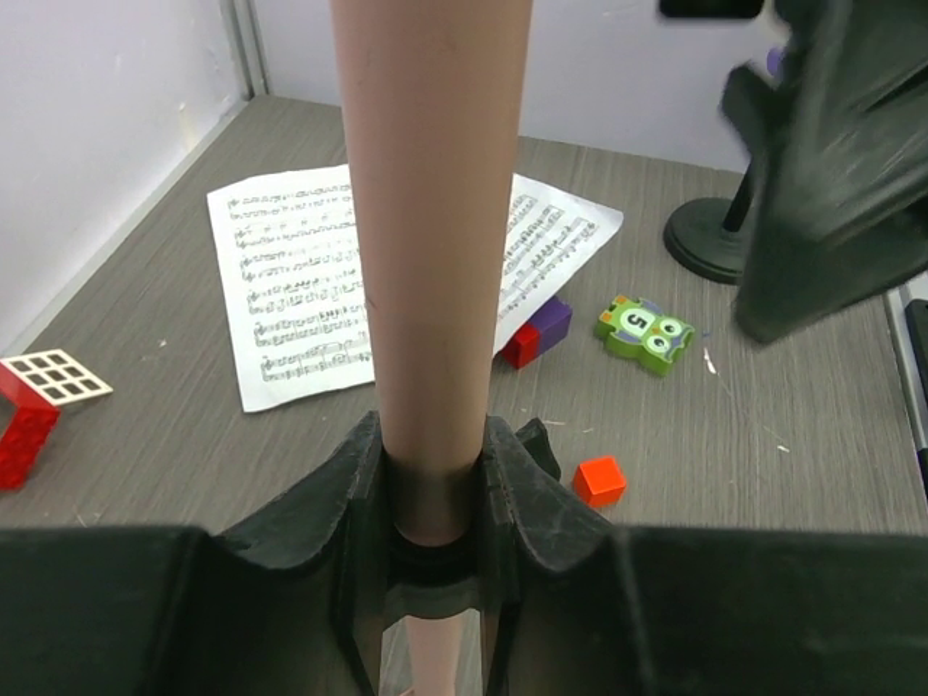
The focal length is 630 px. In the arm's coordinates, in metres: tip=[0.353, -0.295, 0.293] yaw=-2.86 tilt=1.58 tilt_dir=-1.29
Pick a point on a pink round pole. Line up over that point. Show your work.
Pink round pole: at (432, 218)
Where the gripper would land: below the picture
Error right in the picture: about 0.003 m
Error up in the picture: about -0.024 m (as if seen from straight overhead; perspective puts the point's pixel above the landing spot)
Picture right, in the arm's axes = (cos(yaw), sin(yaw)) = (cos(-2.86), sin(-2.86)) = (-0.961, -0.278)
Picture up, in the arm's axes = (-sin(yaw), cos(yaw)) = (0.278, -0.961)
Move = error right * picture right + error up * picture up = 0.003 * (-0.961, -0.278) + (-0.024) * (0.278, -0.961) = (-0.010, 0.022) m
Target = tip + move = (0.353, -0.295) + (-0.010, 0.022) = (0.343, -0.273) m
Length of the move = sqrt((-0.010)^2 + 0.022^2) = 0.024 m
Lined up before the move (within 0.02 m)? 0.024 >= 0.02, so no
